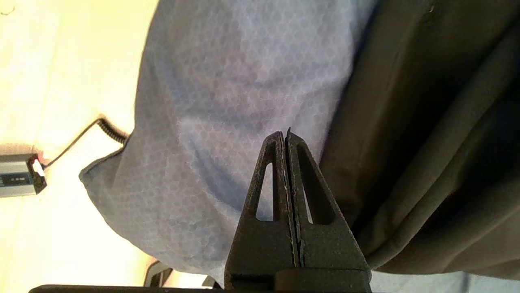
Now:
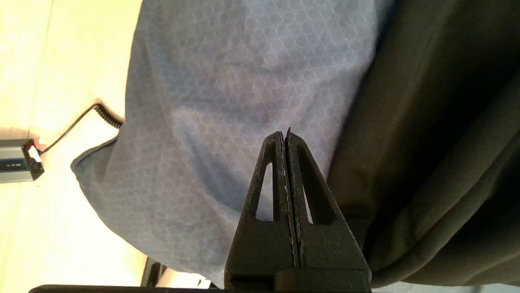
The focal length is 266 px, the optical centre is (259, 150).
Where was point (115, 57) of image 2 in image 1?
[118, 75]
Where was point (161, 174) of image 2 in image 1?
[167, 177]
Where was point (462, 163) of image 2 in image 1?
[429, 160]
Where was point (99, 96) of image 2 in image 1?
[102, 111]
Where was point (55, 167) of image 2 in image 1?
[58, 180]
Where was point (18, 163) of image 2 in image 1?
[22, 177]
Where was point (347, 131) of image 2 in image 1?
[331, 136]
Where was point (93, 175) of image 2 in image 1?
[102, 182]
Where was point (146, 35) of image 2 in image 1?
[153, 55]
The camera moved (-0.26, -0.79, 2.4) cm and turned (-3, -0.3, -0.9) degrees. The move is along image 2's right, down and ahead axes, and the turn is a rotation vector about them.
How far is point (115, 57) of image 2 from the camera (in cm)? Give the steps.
Match in image 1: (118, 75)
Lens distortion: small
With the camera's turn undone = (118, 75) rotated by (3, 0.3, 0.9) degrees = (119, 58)
Shift in x = 119 - 115 = 4 px, too small to triangulate
Depth ≈ 72.5 cm
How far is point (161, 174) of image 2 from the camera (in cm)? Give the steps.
Match in image 1: (167, 177)
Lens distortion: small
With the camera's turn undone = (167, 177) rotated by (3, 0.3, 0.9) degrees = (169, 162)
Shift in y = 162 - 174 = -12 px
Pixels from centre = 162 - 150 = 12 px
Depth = (focal length × move down - pixels from centre × move ahead) / shift = (266 × (-0.79) - 12 × 2.4) / (-12) = (-210.14 - 28.8) / (-12) = -238.94 / (-12) = 19.9 cm
